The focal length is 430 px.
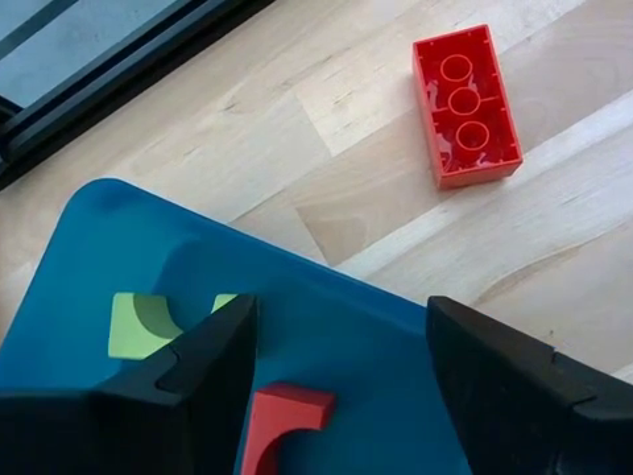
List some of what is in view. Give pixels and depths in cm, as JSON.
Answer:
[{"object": "teal tray", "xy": [131, 251], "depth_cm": 19.3}]

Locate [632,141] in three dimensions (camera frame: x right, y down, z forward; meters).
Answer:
(0.136, -0.041, 0.191)

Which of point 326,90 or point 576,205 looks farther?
point 326,90

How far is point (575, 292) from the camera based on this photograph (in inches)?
7.24

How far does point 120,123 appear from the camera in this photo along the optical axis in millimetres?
243

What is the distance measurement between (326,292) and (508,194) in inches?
3.67

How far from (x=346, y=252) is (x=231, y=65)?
124mm

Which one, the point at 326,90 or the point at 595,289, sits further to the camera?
the point at 326,90

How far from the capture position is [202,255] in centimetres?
21.4

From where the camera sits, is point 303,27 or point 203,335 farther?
point 303,27

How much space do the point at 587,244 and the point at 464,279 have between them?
52 mm

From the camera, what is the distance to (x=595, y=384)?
0.210ft

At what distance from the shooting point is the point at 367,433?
0.187 m

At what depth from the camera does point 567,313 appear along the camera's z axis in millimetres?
183

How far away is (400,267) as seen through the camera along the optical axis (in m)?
0.199

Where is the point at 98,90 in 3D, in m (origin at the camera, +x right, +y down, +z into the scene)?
(-0.121, -0.082, 0.230)

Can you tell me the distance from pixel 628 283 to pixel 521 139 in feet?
0.245

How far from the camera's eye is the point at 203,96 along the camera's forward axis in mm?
236
